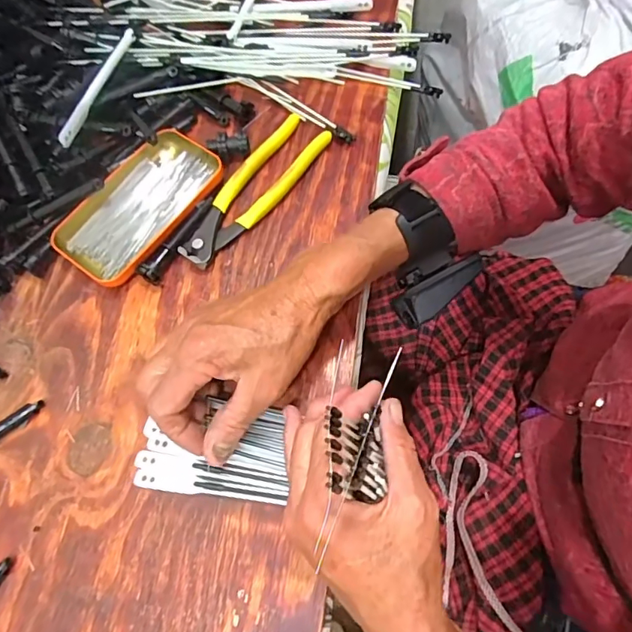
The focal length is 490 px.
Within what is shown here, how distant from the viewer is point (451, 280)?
345 mm

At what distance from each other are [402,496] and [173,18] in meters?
0.50

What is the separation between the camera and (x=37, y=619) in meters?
0.32

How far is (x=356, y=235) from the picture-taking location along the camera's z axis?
12.26 inches

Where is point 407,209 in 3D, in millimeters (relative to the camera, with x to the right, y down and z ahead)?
(60, -69, 315)

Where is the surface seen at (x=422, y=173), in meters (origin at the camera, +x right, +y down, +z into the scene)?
(0.072, -0.096, 0.326)

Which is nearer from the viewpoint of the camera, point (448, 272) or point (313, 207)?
point (448, 272)

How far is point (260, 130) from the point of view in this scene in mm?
446

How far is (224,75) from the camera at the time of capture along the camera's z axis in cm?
44.9

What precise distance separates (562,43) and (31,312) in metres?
0.59

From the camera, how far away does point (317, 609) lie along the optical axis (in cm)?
30.3

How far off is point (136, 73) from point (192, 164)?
0.11 metres

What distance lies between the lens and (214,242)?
1.305ft

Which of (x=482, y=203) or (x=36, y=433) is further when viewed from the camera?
(x=36, y=433)

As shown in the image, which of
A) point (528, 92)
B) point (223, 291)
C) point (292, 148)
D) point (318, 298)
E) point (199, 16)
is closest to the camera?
point (318, 298)

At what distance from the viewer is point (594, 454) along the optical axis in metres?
0.29

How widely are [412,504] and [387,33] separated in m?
0.43

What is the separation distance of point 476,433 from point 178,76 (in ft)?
1.48

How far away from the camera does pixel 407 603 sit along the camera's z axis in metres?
0.25

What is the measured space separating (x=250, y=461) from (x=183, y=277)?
0.525 feet

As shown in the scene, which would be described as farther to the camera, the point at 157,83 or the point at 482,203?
the point at 157,83

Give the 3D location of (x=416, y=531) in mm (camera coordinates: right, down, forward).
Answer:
(52, 112, 253)

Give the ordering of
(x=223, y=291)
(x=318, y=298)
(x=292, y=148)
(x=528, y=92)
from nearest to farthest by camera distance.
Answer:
(x=318, y=298) < (x=223, y=291) < (x=292, y=148) < (x=528, y=92)
